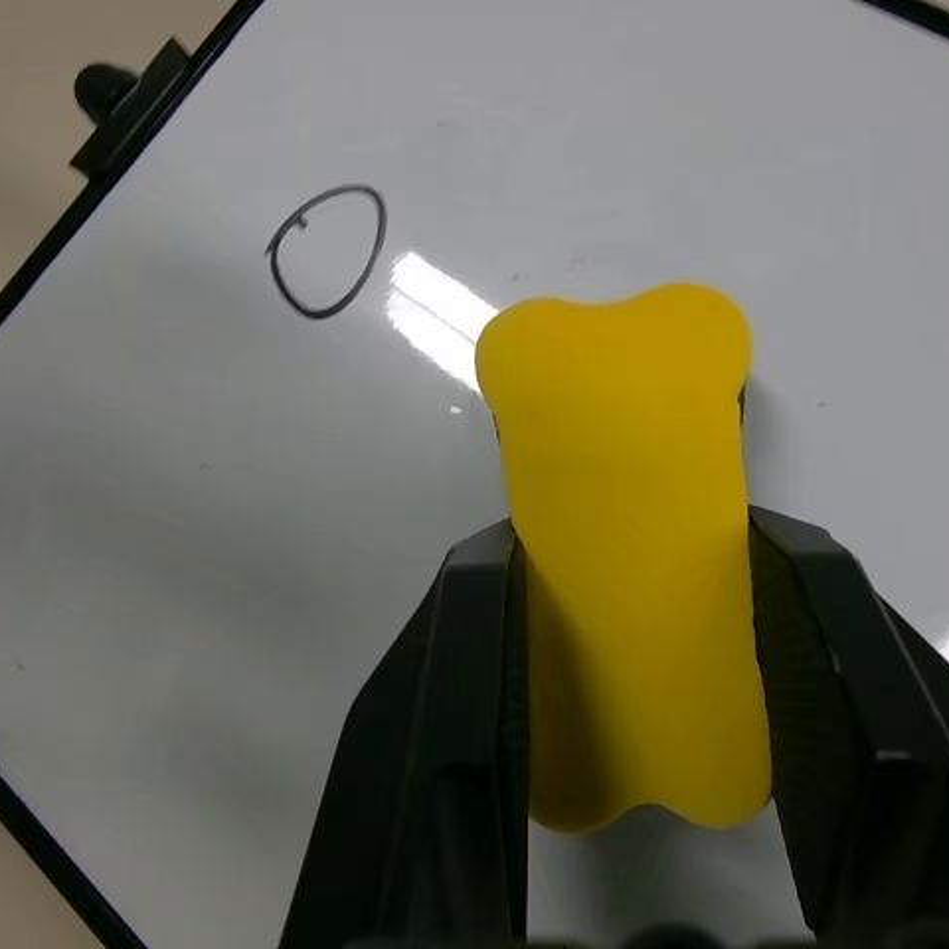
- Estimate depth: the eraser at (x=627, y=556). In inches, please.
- 3.5 inches.
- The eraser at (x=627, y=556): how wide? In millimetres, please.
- 26 millimetres.
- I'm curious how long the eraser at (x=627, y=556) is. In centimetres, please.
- 6.0 centimetres.
